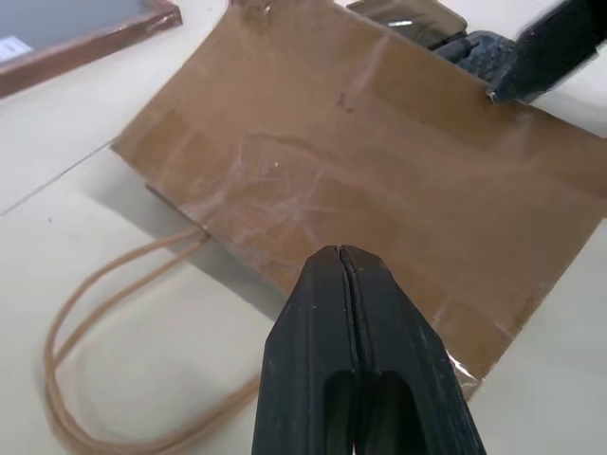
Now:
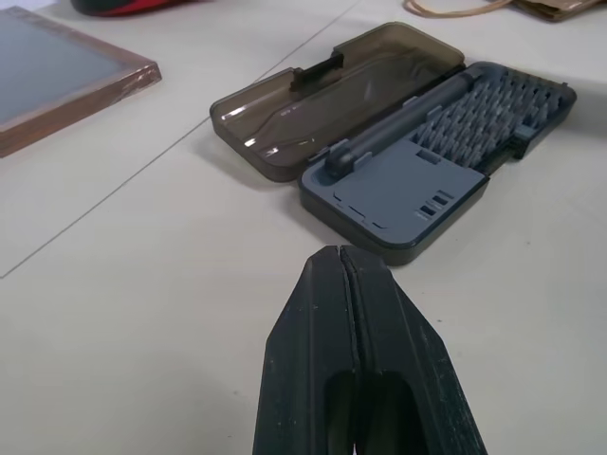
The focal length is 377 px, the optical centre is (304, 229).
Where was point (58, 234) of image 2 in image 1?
[90, 153]
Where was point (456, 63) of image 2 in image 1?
[458, 30]
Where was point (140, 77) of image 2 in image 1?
[163, 19]
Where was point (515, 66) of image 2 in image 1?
[513, 38]
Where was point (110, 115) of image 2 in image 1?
[133, 53]
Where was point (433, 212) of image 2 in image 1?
hidden
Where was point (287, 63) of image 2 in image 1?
hidden
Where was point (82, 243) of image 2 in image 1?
[112, 161]
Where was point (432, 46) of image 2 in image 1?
[438, 13]
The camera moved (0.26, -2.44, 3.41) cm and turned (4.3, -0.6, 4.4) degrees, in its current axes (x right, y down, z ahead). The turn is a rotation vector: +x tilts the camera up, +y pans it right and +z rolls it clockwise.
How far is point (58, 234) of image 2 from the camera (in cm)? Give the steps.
Match in image 1: (90, 153)
Lens distortion: small
With the camera's turn undone = (90, 153) rotated by (-4.3, 0.6, -4.4) degrees = (93, 199)
Shift in x = 93 - 58 = 35 px
Pixels from centre = 93 - 304 = -211 px
Depth = (focal length × move right - pixels from centre × move ahead) / shift = (377 × 0.26 - (-211) × 3.41) / 35 = (98.02 - (-719.51)) / 35 = 817.53 / 35 = 23.4 cm
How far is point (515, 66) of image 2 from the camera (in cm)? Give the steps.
Match in image 1: (513, 38)
Lens distortion: small
With the camera's turn undone = (513, 38) rotated by (-4.3, 0.6, -4.4) degrees = (497, 56)
Shift in x = 497 - 515 = -18 px
Pixels from centre = 497 - 304 = 193 px
Depth = (focal length × move right - pixels from centre × move ahead) / shift = (377 × 0.26 - 193 × 3.41) / (-18) = (98.02 - 658.13) / (-18) = -560.11 / (-18) = 31.1 cm
